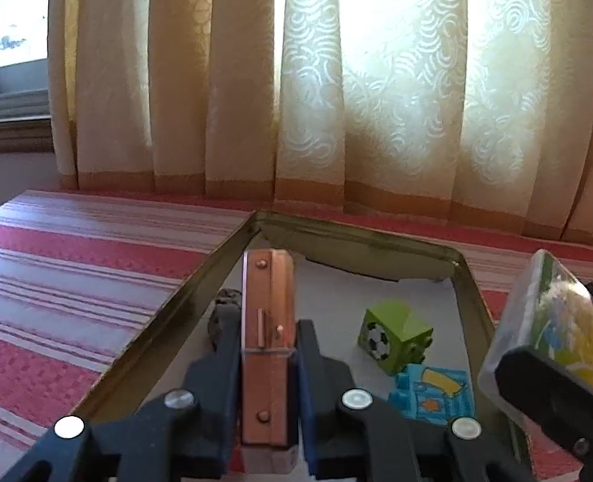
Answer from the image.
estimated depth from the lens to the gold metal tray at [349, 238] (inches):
13
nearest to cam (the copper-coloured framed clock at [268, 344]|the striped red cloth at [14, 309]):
copper-coloured framed clock
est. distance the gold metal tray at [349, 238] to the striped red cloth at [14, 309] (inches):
12
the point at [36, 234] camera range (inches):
13
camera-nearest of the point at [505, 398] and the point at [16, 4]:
point at [505, 398]
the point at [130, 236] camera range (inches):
14
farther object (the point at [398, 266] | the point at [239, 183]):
point at [239, 183]
